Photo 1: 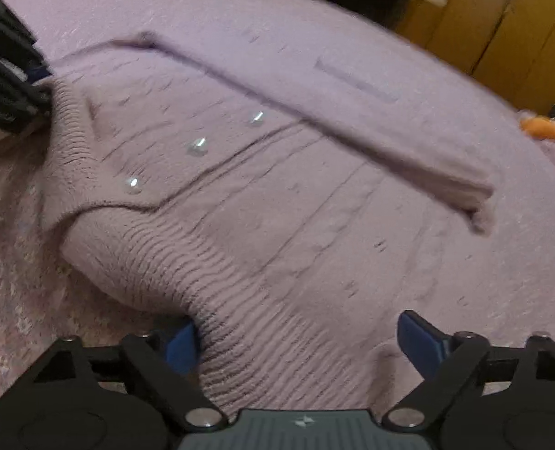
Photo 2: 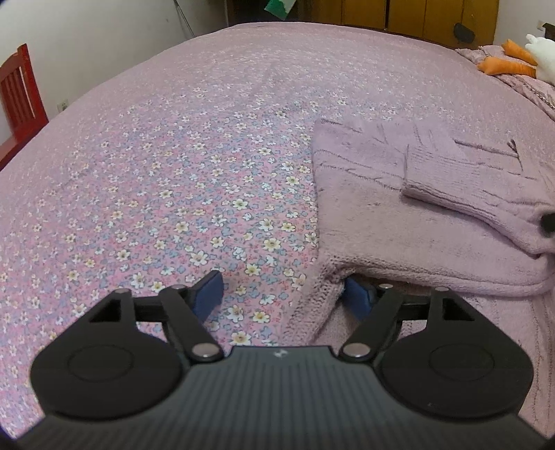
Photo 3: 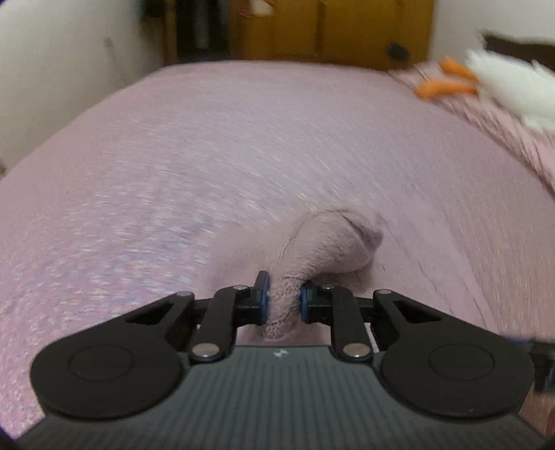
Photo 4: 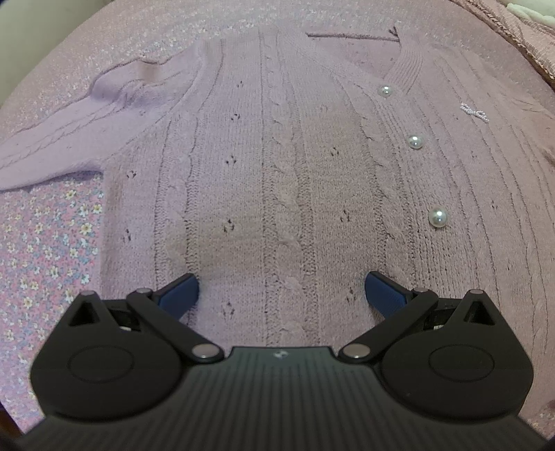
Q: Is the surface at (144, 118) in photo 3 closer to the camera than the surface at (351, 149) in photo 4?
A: No.
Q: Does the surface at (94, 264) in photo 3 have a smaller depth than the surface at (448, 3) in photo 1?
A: Yes.
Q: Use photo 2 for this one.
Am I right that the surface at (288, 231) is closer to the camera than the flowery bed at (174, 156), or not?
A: Yes.
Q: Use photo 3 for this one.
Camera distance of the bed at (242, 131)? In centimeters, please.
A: 40.6
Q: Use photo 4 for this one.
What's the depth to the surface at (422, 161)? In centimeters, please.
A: 15.7
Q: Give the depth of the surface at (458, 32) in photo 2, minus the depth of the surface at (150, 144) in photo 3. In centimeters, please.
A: 130.8
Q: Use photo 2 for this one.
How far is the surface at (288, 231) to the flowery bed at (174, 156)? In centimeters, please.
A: 15.1
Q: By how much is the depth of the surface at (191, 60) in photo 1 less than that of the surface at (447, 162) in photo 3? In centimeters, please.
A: 6.5
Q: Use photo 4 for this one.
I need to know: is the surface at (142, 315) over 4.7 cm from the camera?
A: Yes.
